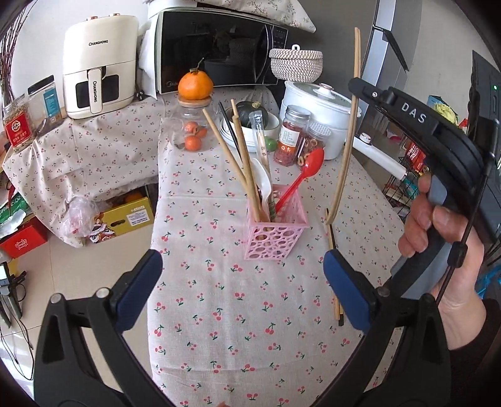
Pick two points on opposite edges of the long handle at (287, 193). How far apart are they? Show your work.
Actual span ≈ 6.5 cm
Edge pixels: (275, 209), (303, 174)
Span in pixels = √((303 − 275)² + (209 − 174)²) = 45 px
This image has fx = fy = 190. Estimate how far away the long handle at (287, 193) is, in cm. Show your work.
Depth = focal length × actual span / span in pixels = 190 × 6.5 / 45 = 27.4 cm
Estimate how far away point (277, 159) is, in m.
0.471
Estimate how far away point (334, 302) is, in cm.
24.5
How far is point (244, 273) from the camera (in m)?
0.272
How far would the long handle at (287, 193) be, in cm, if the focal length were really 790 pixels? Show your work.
Depth = focal length × actual span / span in pixels = 790 × 6.5 / 45 = 114.1 cm
